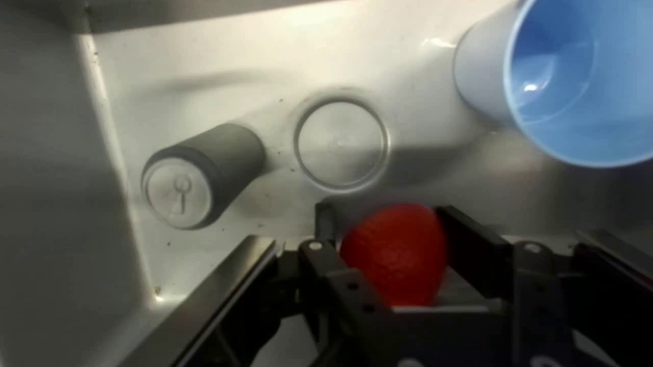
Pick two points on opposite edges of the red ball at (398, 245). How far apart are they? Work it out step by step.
Real size ≈ 3.8 cm
Edge pixels: (369, 216), (439, 286)
Size in the image = √((439 - 369)² + (286 - 216)²) = 99 px
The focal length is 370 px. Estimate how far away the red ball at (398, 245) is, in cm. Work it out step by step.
Distance from the camera = focal length × real size / size in the image = 370 × 3.8 / 99 = 14.2 cm
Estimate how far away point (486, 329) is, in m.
0.09
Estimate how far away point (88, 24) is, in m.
0.16
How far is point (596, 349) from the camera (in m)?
0.11
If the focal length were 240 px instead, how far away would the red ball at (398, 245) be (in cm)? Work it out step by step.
Distance from the camera = focal length × real size / size in the image = 240 × 3.8 / 99 = 9.2 cm
